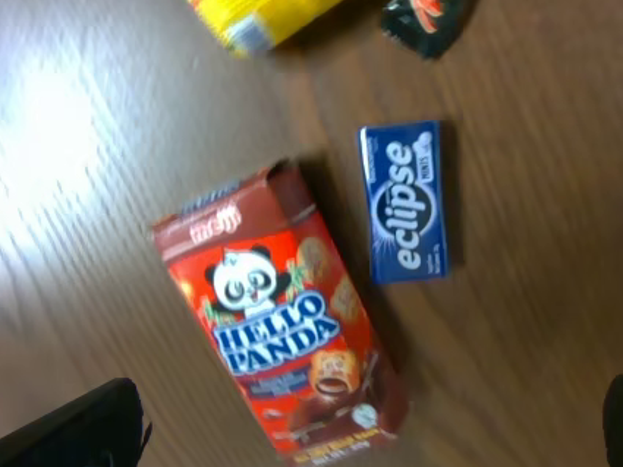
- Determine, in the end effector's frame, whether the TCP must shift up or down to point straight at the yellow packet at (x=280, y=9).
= up
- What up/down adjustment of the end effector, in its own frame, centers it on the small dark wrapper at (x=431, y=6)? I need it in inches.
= 3.1 up
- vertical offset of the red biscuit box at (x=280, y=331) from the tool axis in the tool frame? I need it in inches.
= 2.3 down
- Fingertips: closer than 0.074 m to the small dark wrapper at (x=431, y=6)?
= No
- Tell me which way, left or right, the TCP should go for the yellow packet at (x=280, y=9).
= left
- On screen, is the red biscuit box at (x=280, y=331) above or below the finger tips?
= Above
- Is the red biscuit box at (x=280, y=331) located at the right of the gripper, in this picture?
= No
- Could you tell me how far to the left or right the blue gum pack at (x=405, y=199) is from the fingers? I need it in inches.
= 0.7 to the right
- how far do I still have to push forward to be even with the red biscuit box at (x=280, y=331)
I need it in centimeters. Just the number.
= 11.0
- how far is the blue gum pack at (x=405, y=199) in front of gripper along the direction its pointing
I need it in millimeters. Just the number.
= 143
